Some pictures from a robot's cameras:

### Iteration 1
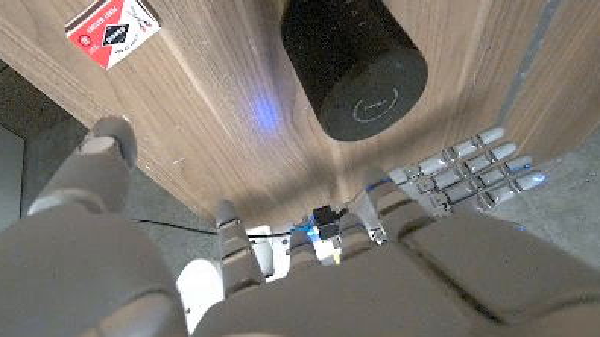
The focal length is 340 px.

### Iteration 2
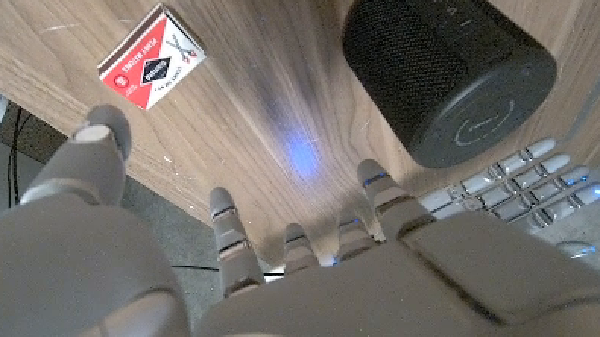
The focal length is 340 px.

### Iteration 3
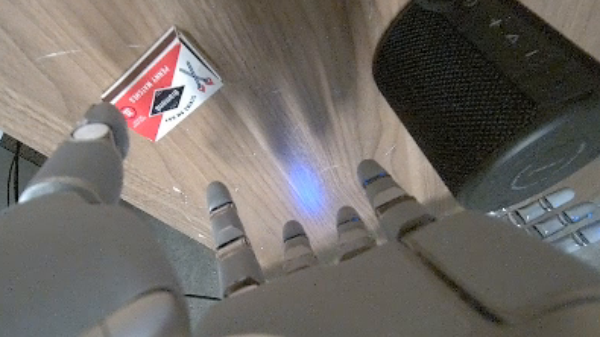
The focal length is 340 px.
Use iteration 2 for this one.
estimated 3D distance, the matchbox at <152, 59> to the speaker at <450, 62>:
15.8 centimeters
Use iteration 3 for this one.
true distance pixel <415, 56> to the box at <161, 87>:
13.5 centimeters
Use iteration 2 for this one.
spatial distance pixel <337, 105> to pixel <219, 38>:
12.7 centimeters
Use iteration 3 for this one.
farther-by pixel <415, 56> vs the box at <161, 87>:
3.2 centimeters
